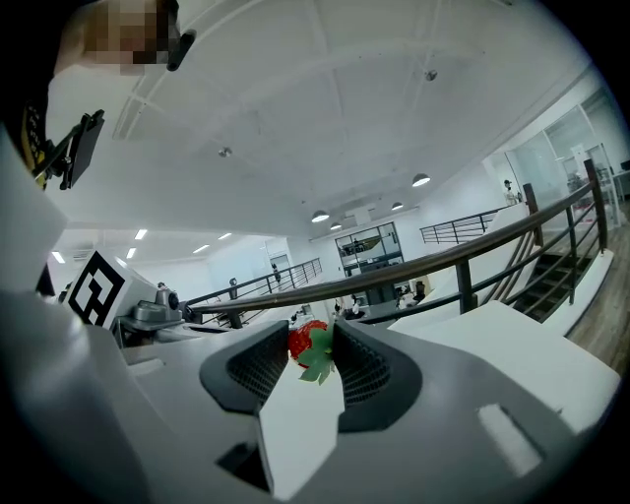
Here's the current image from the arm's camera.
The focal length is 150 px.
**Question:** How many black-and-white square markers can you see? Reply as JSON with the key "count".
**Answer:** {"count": 1}

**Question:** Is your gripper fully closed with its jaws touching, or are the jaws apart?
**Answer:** The jaws are apart, partly closed around an object.

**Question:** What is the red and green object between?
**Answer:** The two black gripper jaws

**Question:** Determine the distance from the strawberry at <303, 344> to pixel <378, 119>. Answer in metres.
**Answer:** approx. 4.12 m

